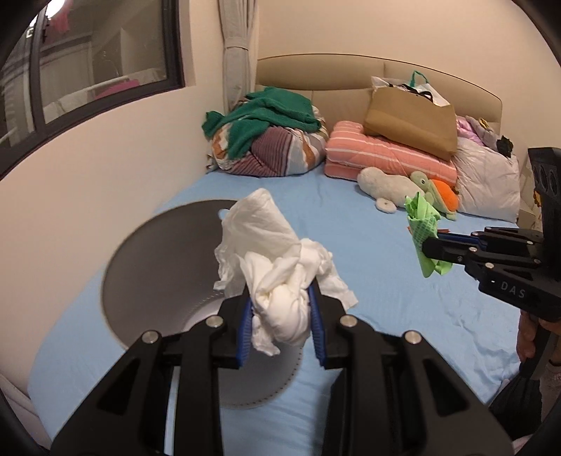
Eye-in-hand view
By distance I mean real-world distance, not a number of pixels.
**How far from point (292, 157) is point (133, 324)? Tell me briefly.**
848mm

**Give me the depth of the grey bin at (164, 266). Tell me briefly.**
That's 290mm.

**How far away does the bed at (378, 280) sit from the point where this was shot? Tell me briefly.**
Roughly 494mm.

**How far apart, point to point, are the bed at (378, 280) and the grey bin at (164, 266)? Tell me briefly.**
Around 474mm.

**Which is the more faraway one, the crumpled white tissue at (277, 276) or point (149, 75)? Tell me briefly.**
It's point (149, 75).

